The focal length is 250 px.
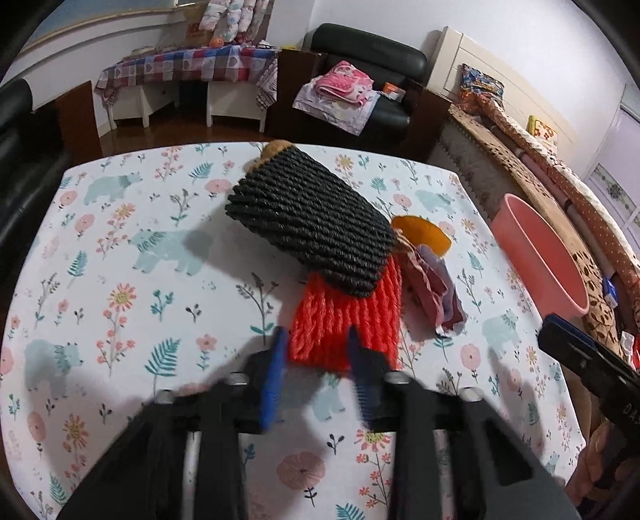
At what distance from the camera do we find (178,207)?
0.168 meters

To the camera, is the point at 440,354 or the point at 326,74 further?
the point at 326,74

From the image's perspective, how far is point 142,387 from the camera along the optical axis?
9.4 cm

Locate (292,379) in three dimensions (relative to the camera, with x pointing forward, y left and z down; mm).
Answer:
(119, 13, 56)

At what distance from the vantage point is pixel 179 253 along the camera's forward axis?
145 millimetres

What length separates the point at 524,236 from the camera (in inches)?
8.17

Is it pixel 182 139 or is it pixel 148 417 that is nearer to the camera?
pixel 148 417

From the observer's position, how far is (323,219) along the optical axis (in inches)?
5.28

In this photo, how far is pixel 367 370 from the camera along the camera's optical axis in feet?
0.283

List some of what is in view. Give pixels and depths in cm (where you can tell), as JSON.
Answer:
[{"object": "black ribbed foam net sleeve", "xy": [308, 224]}, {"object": "orange peel wedge", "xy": [424, 236], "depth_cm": 17.6}, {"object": "table", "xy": [120, 280], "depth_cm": 12.3}, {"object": "crumpled maroon-and-white wrapper", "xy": [436, 292], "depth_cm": 15.2}, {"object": "red ribbed foam net sleeve", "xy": [348, 324]}]

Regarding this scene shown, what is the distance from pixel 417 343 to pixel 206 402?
132 mm

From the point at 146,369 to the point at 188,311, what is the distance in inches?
1.67

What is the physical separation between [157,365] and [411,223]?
0.642ft

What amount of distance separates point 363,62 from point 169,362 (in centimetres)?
176.9

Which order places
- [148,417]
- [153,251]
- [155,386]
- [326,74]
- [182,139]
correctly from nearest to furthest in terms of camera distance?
[148,417] < [155,386] < [153,251] < [326,74] < [182,139]

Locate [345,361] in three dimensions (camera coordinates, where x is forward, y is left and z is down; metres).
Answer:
(0.120, -0.014, 0.046)

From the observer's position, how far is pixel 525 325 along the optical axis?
17.9 cm

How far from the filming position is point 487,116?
97.7 cm
